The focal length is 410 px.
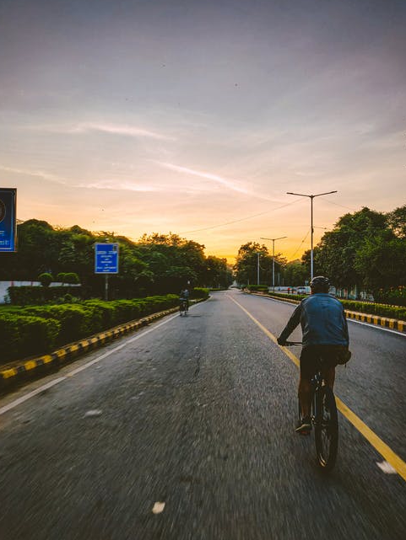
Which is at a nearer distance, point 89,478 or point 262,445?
point 89,478

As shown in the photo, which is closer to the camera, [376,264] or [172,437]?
[172,437]

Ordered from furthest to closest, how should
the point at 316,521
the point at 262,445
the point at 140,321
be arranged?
the point at 140,321 > the point at 262,445 > the point at 316,521

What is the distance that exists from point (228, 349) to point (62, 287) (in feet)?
102

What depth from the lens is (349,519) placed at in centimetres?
277

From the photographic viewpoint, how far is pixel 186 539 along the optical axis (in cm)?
254

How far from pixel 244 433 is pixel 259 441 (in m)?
0.28

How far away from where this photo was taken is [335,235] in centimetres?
6033

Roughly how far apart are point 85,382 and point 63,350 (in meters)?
2.59

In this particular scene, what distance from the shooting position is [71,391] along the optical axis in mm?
6321

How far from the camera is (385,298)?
26729 mm

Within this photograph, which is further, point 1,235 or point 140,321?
point 140,321

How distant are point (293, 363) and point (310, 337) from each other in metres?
4.82

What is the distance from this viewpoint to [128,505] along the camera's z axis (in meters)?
2.94

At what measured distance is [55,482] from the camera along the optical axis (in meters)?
3.30

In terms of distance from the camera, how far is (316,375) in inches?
166

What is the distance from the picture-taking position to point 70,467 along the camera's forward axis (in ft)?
11.8

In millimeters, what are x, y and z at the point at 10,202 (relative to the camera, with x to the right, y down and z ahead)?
(-4876, -1709, 10364)

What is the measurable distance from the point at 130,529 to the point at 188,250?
56536 mm

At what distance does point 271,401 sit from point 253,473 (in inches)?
88.1

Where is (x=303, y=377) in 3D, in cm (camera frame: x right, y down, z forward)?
(100, 108, 408)

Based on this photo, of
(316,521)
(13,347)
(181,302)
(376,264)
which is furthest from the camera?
(376,264)

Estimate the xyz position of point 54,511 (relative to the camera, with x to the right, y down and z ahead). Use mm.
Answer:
(-1039, 1694, 2865)
